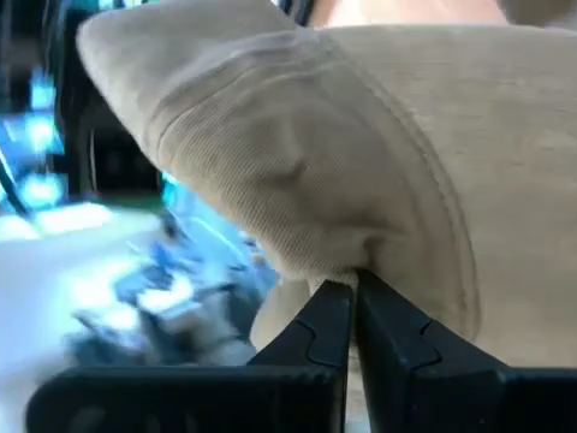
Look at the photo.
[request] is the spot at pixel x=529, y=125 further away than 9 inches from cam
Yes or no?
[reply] No.
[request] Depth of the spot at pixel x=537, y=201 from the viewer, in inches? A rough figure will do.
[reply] The depth is 4 inches.
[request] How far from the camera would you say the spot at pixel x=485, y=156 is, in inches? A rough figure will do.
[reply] It's 4 inches away.
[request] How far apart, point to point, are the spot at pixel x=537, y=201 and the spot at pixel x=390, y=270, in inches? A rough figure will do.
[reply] 2 inches
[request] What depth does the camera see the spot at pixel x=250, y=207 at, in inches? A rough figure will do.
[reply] Roughly 4 inches from the viewpoint.
